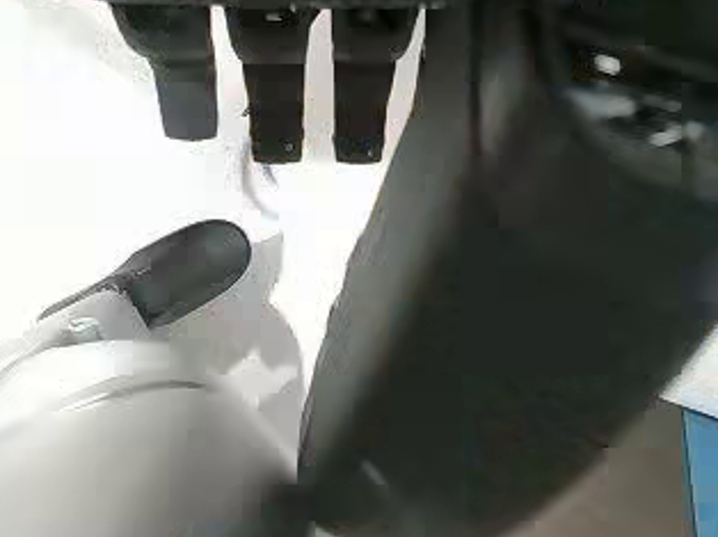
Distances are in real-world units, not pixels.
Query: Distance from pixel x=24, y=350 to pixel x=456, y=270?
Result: ~6.4 inches.
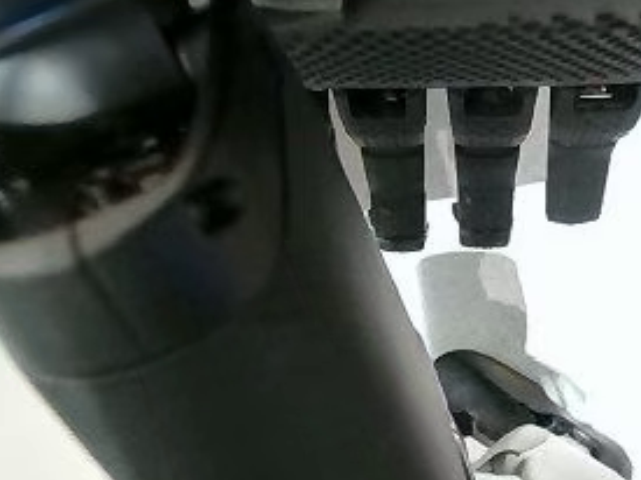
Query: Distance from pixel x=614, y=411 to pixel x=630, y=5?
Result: ~25.5 inches.
